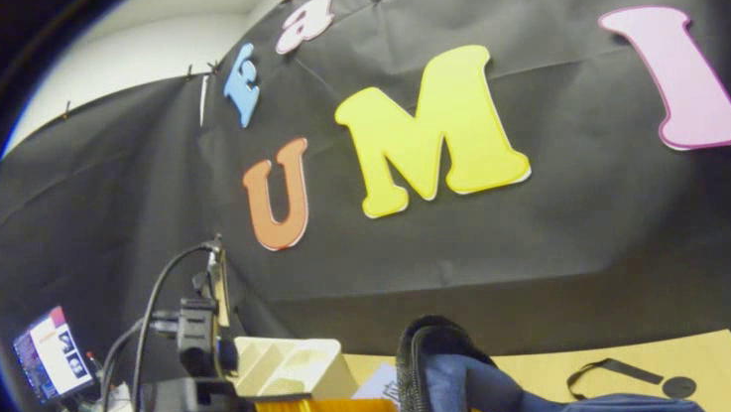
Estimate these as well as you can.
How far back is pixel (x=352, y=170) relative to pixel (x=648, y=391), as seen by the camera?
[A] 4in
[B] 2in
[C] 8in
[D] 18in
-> D
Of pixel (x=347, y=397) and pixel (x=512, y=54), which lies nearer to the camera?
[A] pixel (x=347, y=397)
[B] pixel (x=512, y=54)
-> A
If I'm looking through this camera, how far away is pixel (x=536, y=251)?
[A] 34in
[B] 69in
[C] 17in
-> C
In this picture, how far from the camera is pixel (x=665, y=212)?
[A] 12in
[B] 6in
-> A
